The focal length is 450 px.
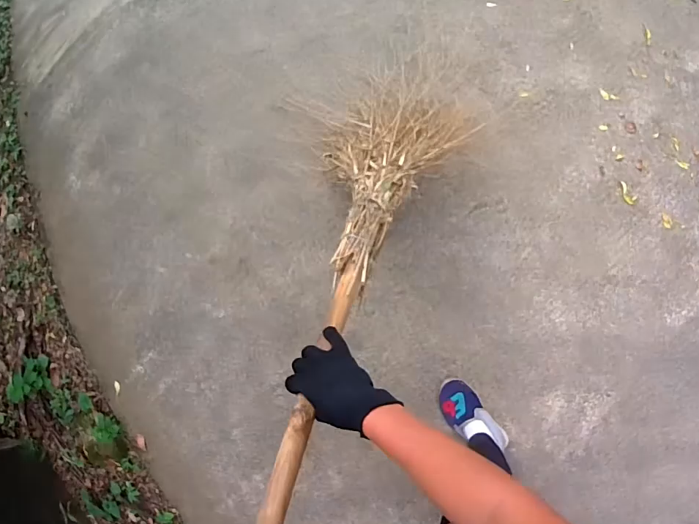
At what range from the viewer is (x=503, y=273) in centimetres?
115.3

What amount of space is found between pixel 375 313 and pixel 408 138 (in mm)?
475

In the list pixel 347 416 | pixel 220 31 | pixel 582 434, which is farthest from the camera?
pixel 220 31

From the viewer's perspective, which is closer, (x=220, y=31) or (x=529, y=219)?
(x=529, y=219)

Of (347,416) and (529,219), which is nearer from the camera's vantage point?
(347,416)

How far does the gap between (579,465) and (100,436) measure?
1.53 m

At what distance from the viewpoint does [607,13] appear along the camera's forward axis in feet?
3.81

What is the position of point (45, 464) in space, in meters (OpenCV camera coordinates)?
(-1.222, 0.736, 1.315)

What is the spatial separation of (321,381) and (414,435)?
164mm

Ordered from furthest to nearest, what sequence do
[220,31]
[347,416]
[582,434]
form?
[220,31] > [582,434] > [347,416]

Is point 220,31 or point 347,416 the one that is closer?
point 347,416

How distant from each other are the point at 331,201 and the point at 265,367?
19.82 inches

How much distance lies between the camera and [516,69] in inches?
47.23

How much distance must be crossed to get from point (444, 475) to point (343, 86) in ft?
3.87

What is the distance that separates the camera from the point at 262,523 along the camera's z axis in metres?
0.44

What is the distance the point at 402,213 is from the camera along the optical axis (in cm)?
123.1

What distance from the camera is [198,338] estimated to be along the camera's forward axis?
132.2cm

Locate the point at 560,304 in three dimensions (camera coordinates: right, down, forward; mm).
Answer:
(557, 112, 1104)

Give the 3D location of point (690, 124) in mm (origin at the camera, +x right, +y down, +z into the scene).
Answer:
(1046, -455, 1068)

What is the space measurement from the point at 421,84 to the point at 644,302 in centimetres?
88.5

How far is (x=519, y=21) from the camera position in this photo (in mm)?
1214

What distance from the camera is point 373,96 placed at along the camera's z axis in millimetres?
1227

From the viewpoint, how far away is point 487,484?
0.34 metres
